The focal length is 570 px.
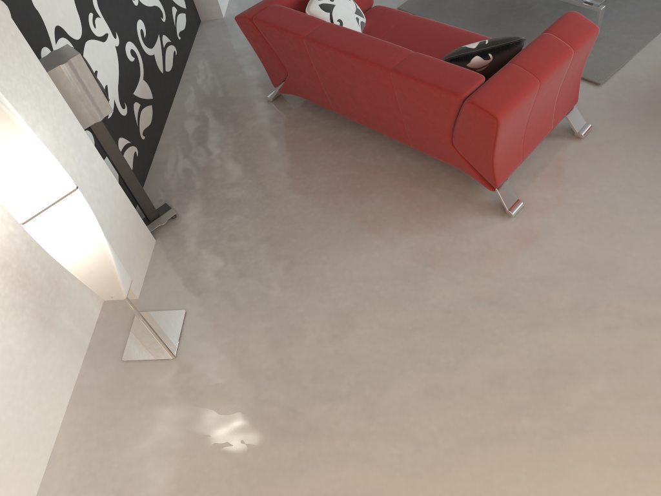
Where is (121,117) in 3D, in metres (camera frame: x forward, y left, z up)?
(3.42, 1.25, 0.78)

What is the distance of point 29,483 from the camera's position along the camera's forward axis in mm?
2444

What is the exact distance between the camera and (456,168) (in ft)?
10.7

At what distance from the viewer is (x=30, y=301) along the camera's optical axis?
8.29 feet

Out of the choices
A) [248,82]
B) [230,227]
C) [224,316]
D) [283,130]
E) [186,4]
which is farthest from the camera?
[186,4]

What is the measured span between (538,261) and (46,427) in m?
2.41

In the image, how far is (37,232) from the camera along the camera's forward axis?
2.05 meters

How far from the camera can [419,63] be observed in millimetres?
2707

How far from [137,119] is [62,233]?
168 cm

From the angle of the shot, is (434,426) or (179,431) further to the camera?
(179,431)

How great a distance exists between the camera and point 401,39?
3.46 meters

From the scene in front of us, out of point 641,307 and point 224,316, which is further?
point 224,316

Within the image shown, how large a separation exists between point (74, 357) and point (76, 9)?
1816 mm

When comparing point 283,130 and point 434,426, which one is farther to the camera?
point 283,130

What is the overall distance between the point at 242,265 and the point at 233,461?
1050mm

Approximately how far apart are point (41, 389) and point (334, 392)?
131cm

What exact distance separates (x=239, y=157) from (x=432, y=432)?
2.11 metres

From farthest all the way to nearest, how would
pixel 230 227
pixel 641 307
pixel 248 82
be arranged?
1. pixel 248 82
2. pixel 230 227
3. pixel 641 307

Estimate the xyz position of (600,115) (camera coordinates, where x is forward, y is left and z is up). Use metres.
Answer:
(3.32, -1.57, 0.77)

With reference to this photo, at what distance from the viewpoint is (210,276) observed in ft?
10.1

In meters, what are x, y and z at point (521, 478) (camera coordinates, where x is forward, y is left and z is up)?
(2.19, -0.73, -0.88)

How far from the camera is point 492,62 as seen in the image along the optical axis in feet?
9.18

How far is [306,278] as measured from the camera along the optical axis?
9.71 feet
